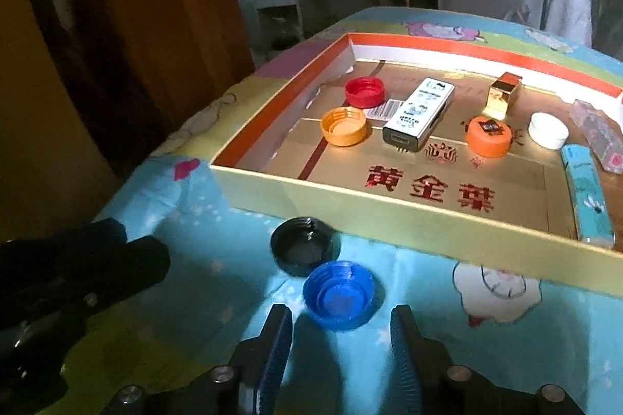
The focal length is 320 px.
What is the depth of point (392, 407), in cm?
10.9
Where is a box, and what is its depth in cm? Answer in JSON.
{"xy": [401, 215], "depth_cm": 13.5}
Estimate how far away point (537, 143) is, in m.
0.190
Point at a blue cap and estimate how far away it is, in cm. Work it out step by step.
Pixel: (340, 296)
Endpoints: (302, 296), (377, 296)
Size in the image = 377 - 302 = 75 px
True size ~ 3.3 cm
Distance = focal length * true size / size in the image = 320 * 3.3 / 75 = 14.1 cm
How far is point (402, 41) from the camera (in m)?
0.273
